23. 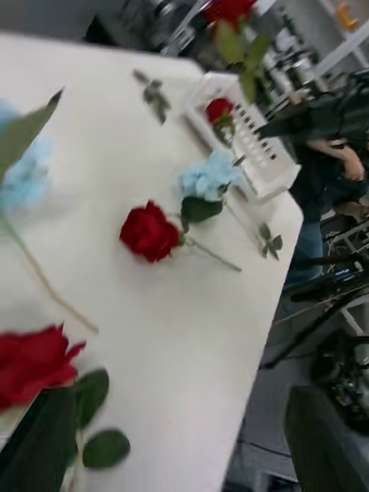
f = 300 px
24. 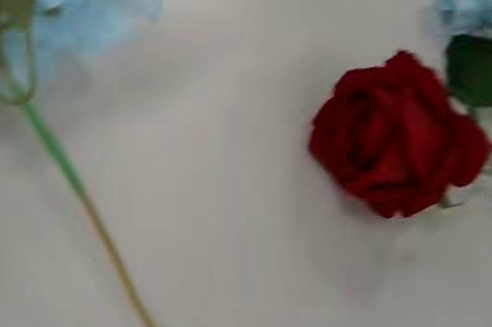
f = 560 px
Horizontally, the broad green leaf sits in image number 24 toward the right.
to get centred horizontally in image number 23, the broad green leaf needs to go right.
